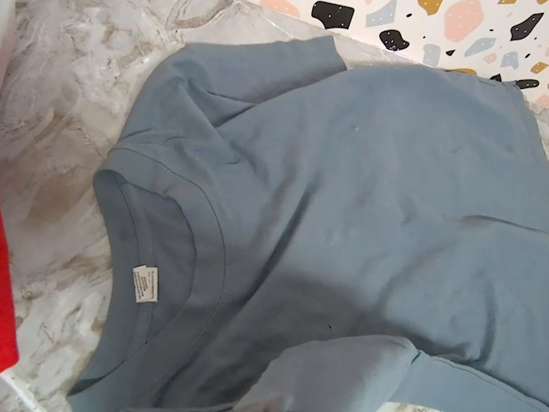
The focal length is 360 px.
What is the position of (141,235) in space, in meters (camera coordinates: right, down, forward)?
(-0.112, 0.024, 0.308)

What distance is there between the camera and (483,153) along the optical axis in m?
0.518

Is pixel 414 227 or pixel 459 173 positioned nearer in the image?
pixel 414 227

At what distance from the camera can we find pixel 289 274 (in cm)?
34.4

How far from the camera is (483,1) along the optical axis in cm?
48.4

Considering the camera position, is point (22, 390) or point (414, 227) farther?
point (414, 227)

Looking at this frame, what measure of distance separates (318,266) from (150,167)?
180mm

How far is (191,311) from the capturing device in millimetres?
301

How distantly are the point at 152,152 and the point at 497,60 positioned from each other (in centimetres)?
53.3

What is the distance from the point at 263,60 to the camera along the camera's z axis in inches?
16.73

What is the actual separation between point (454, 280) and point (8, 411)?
0.428 meters

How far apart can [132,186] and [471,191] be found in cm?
41.6

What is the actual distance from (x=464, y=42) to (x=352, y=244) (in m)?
0.358

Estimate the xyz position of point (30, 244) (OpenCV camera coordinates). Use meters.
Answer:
(-0.184, 0.028, 0.277)

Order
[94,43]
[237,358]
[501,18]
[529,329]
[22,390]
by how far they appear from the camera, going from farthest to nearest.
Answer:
1. [501,18]
2. [529,329]
3. [94,43]
4. [237,358]
5. [22,390]

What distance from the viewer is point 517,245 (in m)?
0.478

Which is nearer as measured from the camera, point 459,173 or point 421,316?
point 421,316

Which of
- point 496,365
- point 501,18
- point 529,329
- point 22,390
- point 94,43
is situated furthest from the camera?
point 501,18

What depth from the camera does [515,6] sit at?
0.489 m

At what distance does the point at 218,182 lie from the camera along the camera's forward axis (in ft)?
1.151

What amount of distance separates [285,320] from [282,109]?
0.699ft

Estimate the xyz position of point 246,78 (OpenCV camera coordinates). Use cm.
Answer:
(-3.0, -12.8, 40.8)

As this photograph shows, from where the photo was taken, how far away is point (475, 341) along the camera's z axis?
0.397 metres
